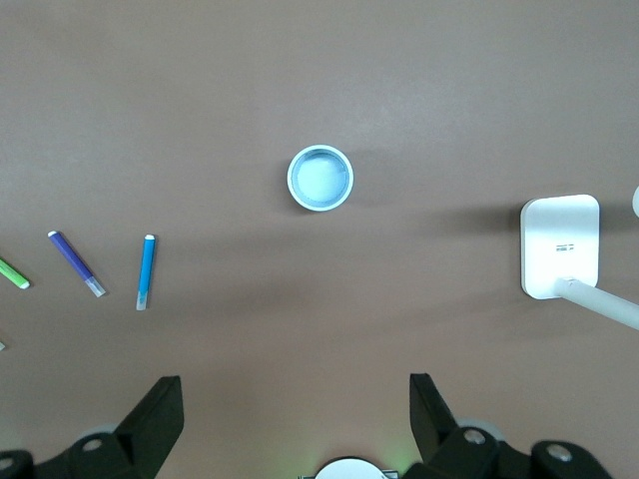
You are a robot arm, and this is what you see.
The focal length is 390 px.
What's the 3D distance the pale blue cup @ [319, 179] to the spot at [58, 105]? 434 millimetres
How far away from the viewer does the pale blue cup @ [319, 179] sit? 621 millimetres
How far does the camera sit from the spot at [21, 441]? 726 millimetres
